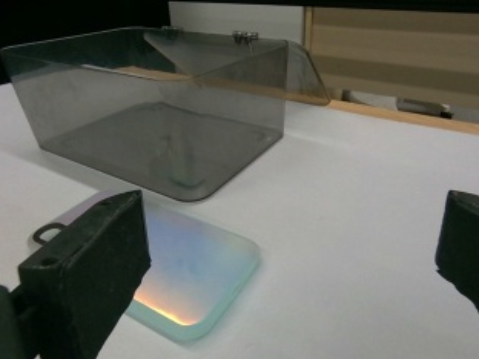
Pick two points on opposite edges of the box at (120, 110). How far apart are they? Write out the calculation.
Actual size ~ 25.8 cm
Opposite edges: (20, 103), (283, 122)
Size in the image = sqrt((283 - 20)**2 + (122 - 103)**2) = 264 px
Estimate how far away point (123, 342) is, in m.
0.17
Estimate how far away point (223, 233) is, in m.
0.23
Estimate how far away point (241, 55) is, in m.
0.36
